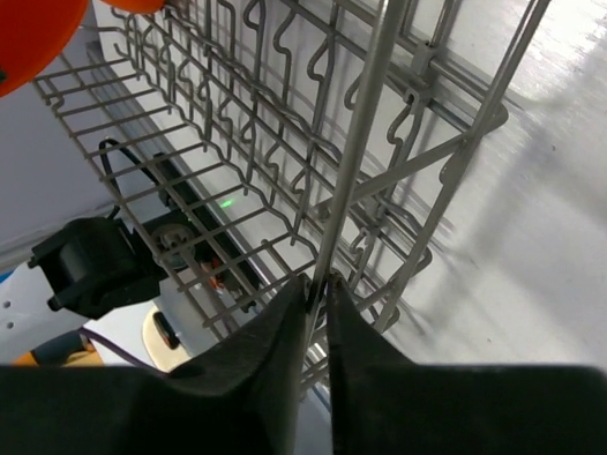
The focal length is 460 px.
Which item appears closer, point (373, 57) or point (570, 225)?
point (373, 57)

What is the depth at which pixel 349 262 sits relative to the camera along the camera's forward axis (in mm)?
290

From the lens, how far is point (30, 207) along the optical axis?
677 mm

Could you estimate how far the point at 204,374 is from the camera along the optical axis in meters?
0.07

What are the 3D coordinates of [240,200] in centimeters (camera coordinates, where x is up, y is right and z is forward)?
(2.3, -5.3, 39.1)

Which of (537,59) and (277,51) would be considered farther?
(277,51)

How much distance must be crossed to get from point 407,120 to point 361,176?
4.5 cm

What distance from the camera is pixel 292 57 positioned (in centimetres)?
25.3

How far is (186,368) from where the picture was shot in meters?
0.07

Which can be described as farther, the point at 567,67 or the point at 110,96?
the point at 110,96

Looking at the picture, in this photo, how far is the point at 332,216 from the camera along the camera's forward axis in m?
0.11

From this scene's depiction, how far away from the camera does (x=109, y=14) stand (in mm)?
470

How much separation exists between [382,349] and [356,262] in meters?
0.20

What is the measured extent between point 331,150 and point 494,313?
121 mm

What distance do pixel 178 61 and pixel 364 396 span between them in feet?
1.26

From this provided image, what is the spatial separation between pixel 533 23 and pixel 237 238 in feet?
1.12

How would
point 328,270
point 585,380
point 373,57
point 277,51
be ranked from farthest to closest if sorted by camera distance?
point 277,51
point 328,270
point 373,57
point 585,380

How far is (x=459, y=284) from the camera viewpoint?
0.726 ft

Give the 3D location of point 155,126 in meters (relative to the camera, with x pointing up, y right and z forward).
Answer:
(0.105, -0.153, 0.481)

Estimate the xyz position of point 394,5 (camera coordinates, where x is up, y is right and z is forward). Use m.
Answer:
(0.036, 0.015, 0.073)

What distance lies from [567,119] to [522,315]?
3.61 inches

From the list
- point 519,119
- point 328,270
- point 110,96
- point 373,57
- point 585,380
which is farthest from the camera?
point 110,96

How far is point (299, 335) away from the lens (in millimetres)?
134
